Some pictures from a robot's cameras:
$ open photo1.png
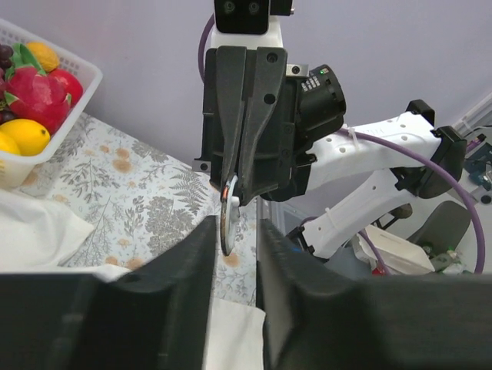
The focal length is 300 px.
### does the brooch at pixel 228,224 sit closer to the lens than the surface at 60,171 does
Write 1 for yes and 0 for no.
1

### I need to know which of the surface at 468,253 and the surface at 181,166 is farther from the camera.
The surface at 468,253.

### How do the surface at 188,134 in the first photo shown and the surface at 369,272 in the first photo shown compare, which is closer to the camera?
The surface at 188,134 in the first photo shown.

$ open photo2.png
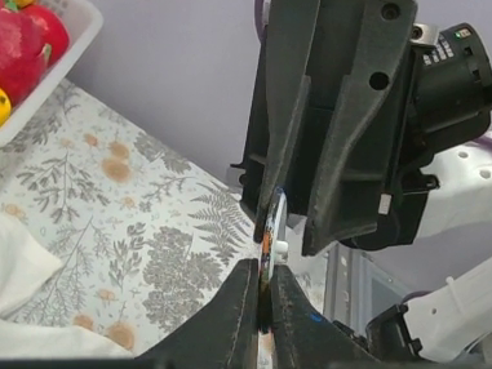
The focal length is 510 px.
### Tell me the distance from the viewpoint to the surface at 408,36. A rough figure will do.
21 centimetres.

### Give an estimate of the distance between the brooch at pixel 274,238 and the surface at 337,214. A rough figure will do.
5 centimetres.

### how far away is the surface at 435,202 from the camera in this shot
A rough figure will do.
35 centimetres.

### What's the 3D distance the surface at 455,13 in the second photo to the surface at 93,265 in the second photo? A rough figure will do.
53 centimetres.

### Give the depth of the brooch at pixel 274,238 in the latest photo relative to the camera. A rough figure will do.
15 centimetres.

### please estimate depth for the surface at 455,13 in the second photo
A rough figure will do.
63 centimetres.

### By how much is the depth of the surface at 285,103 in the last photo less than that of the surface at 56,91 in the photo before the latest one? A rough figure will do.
34 centimetres.

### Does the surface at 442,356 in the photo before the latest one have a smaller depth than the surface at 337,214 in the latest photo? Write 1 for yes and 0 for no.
1

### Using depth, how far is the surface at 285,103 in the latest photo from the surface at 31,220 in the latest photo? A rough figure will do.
43 centimetres.

